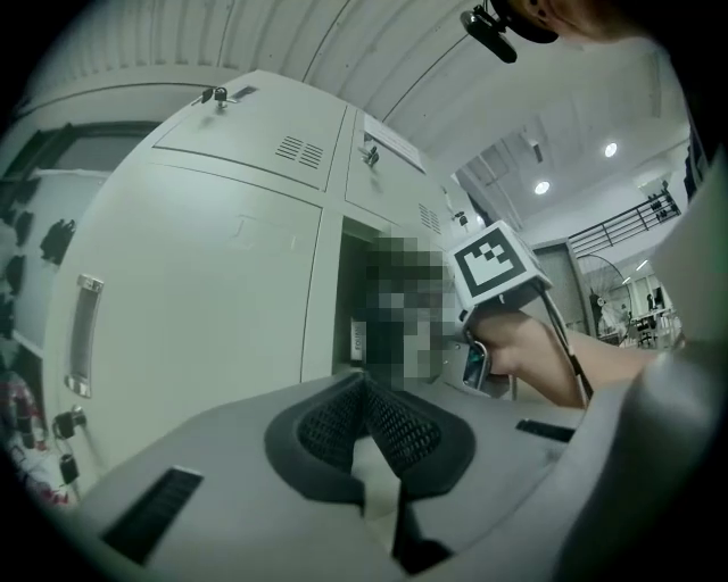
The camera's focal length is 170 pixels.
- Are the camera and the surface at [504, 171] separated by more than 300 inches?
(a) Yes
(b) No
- b
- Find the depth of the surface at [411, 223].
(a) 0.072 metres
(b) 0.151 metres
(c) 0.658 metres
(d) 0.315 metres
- d
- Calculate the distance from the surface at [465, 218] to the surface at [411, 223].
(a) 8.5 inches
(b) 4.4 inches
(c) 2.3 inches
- a
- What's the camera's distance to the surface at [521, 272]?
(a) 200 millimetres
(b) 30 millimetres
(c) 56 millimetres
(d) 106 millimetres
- d
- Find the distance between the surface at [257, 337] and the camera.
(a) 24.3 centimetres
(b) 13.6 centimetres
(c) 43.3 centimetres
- b
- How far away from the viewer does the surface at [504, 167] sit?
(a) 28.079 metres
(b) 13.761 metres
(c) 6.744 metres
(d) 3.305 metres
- d
